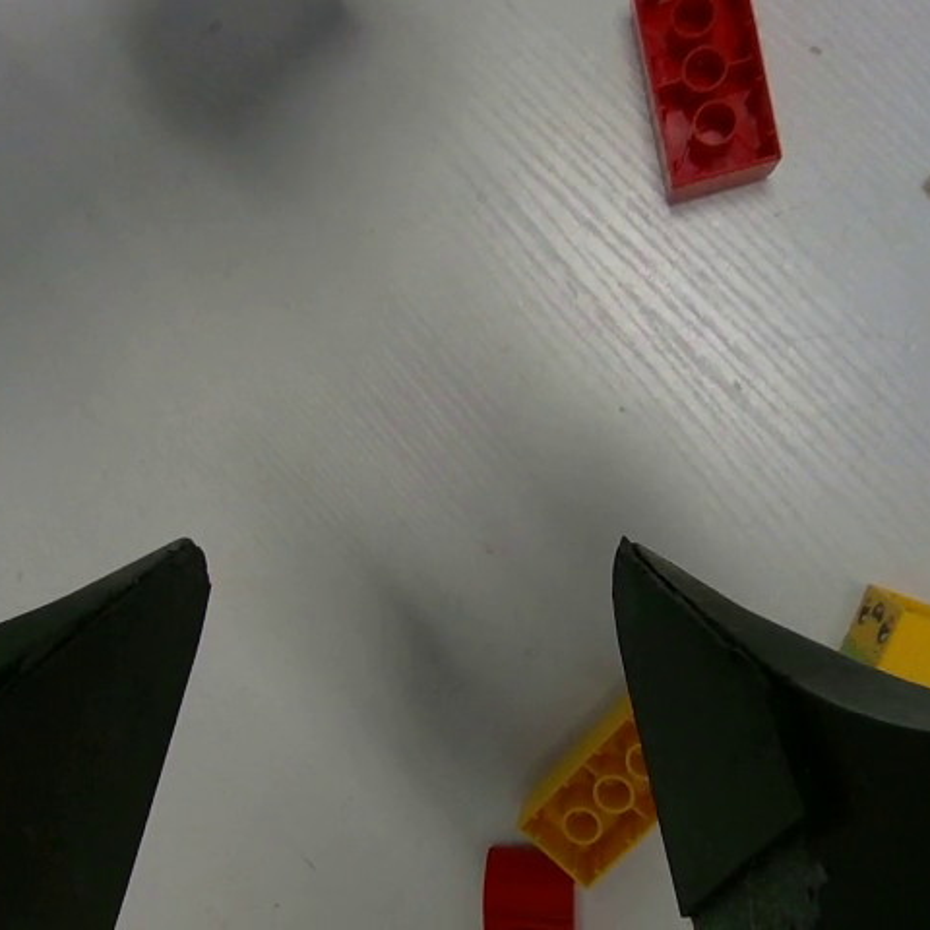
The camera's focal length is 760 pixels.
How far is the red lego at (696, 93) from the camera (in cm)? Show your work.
Actual size: about 3.2 cm
Endpoints: (652, 102), (766, 81)
Apparent size = sqrt((766 - 652)^2 + (102 - 81)^2) = 116 px
Depth = focal length * actual size / apparent size = 760 * 3.2 / 116 = 21.0 cm
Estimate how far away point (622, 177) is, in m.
0.250
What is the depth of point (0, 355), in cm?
31.4
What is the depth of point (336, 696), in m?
0.292
